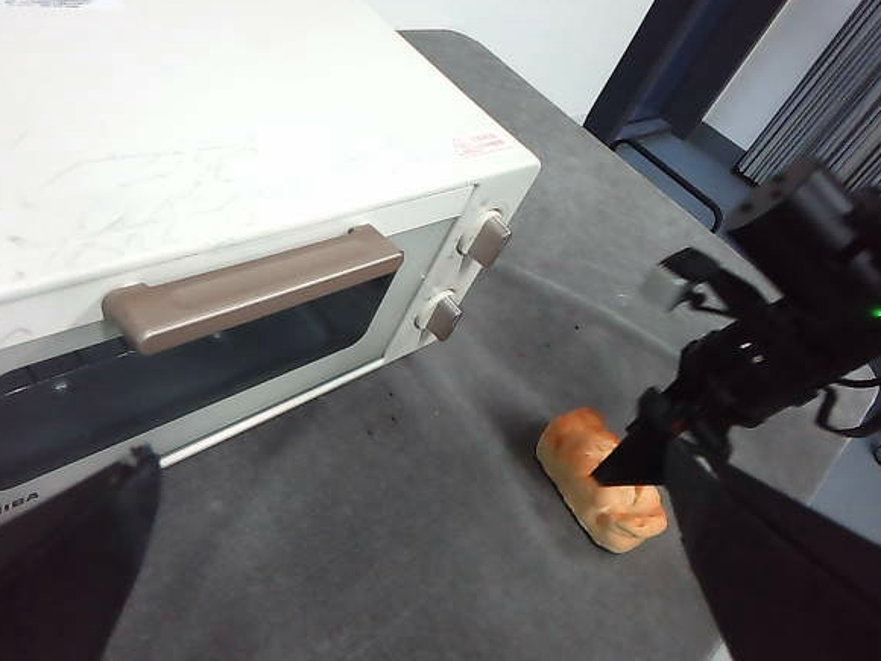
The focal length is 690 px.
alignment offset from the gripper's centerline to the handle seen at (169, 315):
Left by 92 mm, down by 25 mm
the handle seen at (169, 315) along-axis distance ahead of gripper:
133 mm
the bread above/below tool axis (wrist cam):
Down by 238 mm
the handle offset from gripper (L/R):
Left by 92 mm
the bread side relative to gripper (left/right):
Right
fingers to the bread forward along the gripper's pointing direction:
288 mm
